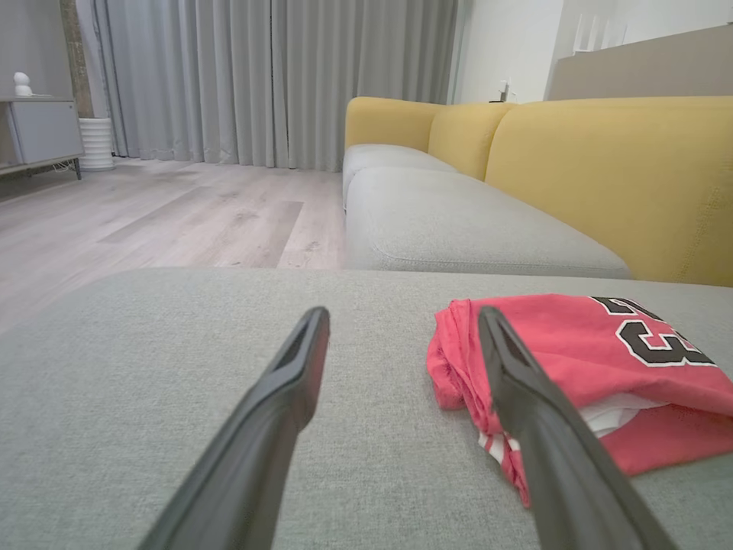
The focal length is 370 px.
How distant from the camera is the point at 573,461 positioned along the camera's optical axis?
57 mm

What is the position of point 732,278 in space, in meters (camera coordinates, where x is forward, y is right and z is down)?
(0.646, 0.717, 0.005)

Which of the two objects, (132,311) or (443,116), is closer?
(132,311)

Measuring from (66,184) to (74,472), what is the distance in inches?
112.51

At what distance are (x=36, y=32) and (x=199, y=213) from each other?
1.79 meters

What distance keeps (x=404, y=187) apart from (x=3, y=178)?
108.00 inches

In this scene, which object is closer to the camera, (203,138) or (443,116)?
(443,116)

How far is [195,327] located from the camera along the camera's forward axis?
338mm

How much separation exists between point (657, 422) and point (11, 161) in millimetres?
2855

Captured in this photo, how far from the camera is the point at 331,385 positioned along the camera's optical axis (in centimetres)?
26.8

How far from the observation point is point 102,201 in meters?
2.14

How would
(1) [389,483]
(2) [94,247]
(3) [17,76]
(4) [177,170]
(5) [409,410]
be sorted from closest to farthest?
(1) [389,483] → (5) [409,410] → (2) [94,247] → (3) [17,76] → (4) [177,170]

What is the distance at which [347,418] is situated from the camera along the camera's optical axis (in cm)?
24.1

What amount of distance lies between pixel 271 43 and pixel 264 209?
6.336 ft

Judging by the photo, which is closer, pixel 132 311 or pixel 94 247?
pixel 132 311

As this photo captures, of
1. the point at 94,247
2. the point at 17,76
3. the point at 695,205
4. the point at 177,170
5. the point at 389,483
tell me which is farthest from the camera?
the point at 177,170

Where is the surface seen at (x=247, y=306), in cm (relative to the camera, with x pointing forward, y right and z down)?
(37.7, -11.6, 3.1)

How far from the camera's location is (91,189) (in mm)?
2377

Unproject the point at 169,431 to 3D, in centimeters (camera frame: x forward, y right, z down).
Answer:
(23.1, -11.9, 9.6)

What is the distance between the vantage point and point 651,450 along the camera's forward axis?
209 millimetres

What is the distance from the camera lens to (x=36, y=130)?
2147 millimetres

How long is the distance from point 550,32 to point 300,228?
1518 millimetres

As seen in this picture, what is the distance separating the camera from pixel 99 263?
1.38m
